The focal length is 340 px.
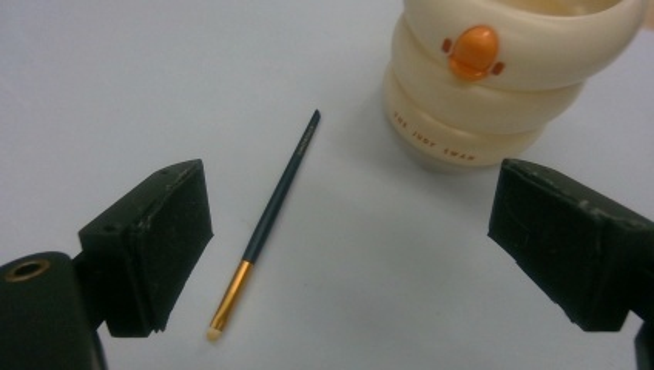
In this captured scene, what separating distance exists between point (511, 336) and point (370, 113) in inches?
5.95

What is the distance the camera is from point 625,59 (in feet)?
0.820

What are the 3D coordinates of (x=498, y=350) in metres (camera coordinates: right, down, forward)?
(0.084, 0.081, 0.161)

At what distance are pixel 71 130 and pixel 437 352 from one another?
0.847ft

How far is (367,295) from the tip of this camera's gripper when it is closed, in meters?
0.080

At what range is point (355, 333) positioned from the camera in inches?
6.51

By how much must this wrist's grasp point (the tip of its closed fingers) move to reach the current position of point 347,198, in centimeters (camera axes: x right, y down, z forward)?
(0.4, 0.1, 8.6)

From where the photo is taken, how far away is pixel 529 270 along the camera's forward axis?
0.084m

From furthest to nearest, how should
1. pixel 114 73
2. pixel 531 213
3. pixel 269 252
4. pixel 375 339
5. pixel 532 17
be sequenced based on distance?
1. pixel 114 73
2. pixel 269 252
3. pixel 375 339
4. pixel 532 17
5. pixel 531 213

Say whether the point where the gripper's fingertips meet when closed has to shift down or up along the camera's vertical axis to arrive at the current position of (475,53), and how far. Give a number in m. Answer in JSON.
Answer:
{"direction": "up", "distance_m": 0.059}

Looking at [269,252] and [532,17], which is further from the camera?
[269,252]

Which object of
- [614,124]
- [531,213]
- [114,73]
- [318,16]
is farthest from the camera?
[318,16]

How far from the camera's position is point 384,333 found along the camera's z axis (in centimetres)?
16.5

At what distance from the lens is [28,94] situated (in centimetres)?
23.4

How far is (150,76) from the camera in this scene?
242 mm

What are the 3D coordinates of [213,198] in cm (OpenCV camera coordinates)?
(-6.7, 0.8, 19.9)

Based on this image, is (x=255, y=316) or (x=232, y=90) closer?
(x=255, y=316)

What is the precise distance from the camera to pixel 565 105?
163mm

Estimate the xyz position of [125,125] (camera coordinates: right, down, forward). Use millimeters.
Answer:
(-134, -39, 222)

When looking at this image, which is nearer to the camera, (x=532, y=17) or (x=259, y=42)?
(x=532, y=17)

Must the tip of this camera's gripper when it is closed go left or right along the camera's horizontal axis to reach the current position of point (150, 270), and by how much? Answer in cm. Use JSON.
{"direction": "left", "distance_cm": 4.5}

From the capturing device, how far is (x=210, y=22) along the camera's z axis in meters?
0.268

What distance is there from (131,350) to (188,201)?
0.124 metres

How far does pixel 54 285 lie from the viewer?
5.6 cm

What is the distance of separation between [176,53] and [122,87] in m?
0.046

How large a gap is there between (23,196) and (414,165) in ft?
0.775

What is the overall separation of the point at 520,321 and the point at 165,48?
29.3 cm
